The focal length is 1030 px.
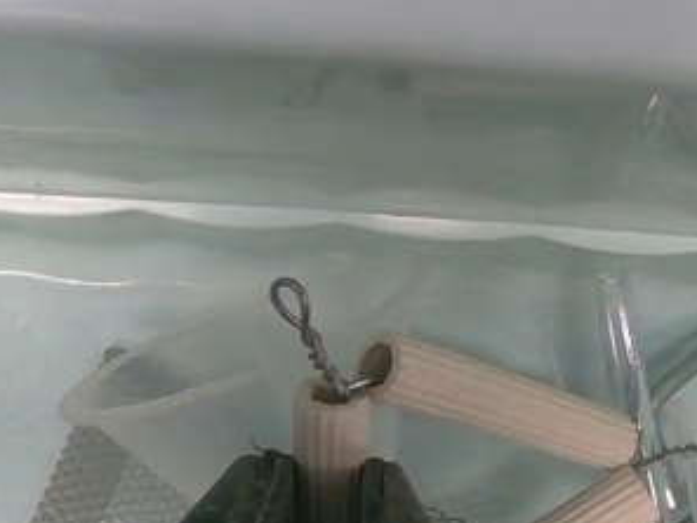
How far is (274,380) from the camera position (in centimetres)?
19.3

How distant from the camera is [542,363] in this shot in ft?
0.647

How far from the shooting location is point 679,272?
0.200 metres

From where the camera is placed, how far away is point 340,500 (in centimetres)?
13.9

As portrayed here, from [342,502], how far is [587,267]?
8.0 cm

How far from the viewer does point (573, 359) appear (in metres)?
0.198

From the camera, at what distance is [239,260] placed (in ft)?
0.637

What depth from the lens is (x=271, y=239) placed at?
193 mm

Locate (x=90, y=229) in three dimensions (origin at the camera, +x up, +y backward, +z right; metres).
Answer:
(0.006, -0.194, -0.048)

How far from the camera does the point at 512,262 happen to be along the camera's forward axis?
0.642ft

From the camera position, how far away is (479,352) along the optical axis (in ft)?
0.644

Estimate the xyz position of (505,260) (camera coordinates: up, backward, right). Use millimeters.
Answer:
(0, -195, 30)

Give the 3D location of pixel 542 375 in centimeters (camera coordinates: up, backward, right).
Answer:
(-2.2, -19.7, 3.8)
